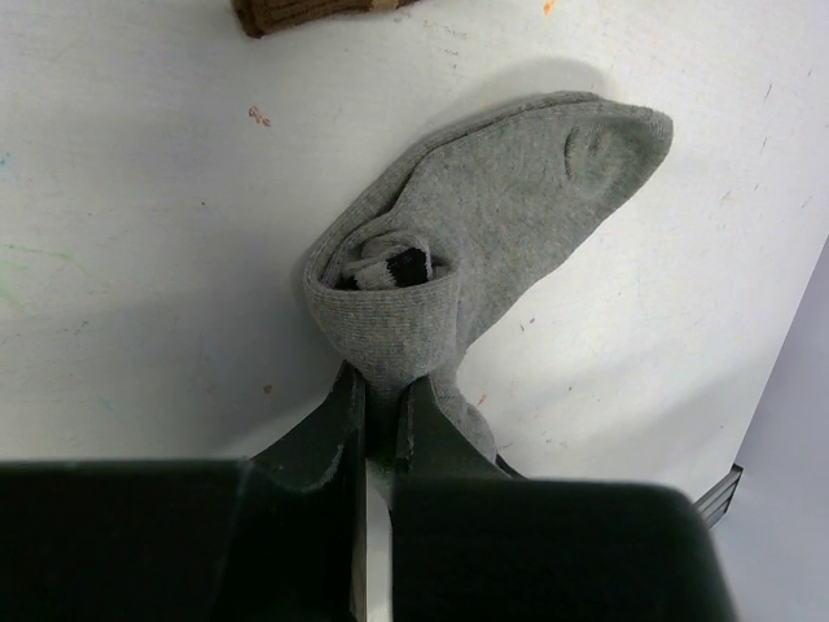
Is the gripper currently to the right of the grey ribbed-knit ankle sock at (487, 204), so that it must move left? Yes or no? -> no
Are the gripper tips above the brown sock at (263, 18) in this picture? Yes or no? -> no
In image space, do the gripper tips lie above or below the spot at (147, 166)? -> below
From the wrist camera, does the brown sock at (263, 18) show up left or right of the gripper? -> left
